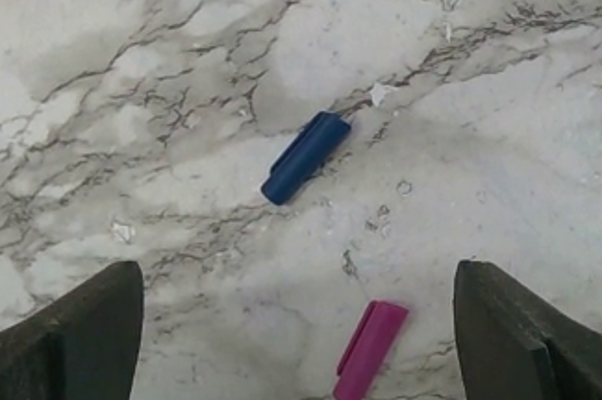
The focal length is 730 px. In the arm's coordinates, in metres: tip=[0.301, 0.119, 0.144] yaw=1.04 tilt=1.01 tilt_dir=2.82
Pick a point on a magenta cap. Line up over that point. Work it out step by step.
Magenta cap: pixel (384, 321)
Spot straight below the gripper: (417, 266)
Error right in the picture ~ -0.010 m
Error up in the picture ~ -0.020 m
Picture right, in the arm's axes = (cos(yaw), sin(yaw)) = (cos(1.04), sin(1.04)) = (0.506, 0.862)
Picture up, in the arm's axes = (-sin(yaw), cos(yaw)) = (-0.862, 0.506)
Move = error right * picture right + error up * picture up = -0.010 * (0.506, 0.862) + (-0.020) * (-0.862, 0.506) = (0.012, -0.019) m
New position = tip + move = (0.301, 0.119) + (0.012, -0.019) = (0.313, 0.100) m
Length of the move = sqrt(0.012**2 + (-0.019)**2) = 0.022 m
Already lined up (within 0.02 m)? 0.022 >= 0.02, so no
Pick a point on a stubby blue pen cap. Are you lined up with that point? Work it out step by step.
Stubby blue pen cap: pixel (325, 132)
Spot straight below the gripper: (417, 266)
Error right in the picture ~ -0.030 m
Error up in the picture ~ 0.050 m
Picture right, in the arm's axes = (cos(yaw), sin(yaw)) = (cos(1.04), sin(1.04)) = (0.506, 0.862)
Picture up, in the arm's axes = (-sin(yaw), cos(yaw)) = (-0.862, 0.506)
Move = error right * picture right + error up * picture up = -0.030 * (0.506, 0.862) + 0.050 * (-0.862, 0.506) = (-0.058, -0.001) m
New position = tip + move = (0.301, 0.119) + (-0.058, -0.001) = (0.243, 0.118) m
Length of the move = sqrt((-0.058)**2 + (-0.001)**2) = 0.058 m
Lined up (within 0.02 m)? 0.058 >= 0.02, so no
